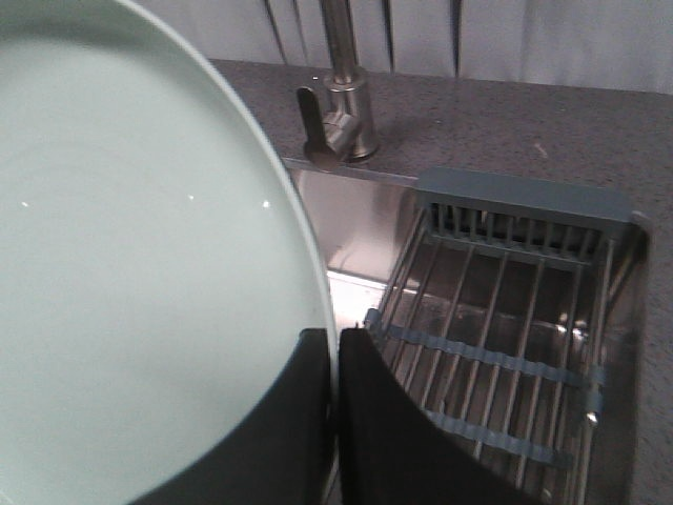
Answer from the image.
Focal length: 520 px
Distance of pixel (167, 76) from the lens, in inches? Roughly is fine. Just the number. 6
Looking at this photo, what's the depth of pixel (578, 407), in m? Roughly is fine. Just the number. 0.39
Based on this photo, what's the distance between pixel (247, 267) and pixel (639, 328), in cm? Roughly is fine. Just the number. 36
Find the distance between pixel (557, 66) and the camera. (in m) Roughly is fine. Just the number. 0.57
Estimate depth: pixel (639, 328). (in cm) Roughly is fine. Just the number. 39
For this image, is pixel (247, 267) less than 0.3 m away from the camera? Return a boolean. true
